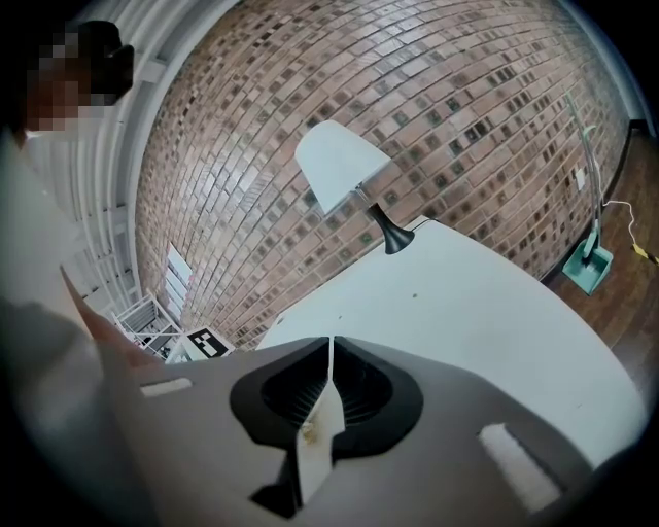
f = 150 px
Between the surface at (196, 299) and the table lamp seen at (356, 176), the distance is 144.4 cm.
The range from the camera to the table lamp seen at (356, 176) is 28.6 cm.
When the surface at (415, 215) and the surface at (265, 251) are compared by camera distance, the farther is the surface at (265, 251).
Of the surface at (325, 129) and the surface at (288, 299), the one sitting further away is the surface at (288, 299).
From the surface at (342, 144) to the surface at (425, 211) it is 35.7 cm.
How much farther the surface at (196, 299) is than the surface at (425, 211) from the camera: 55.2 cm.
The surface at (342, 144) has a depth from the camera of 28.0 cm.
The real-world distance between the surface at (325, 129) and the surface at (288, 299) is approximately 70.3 cm.
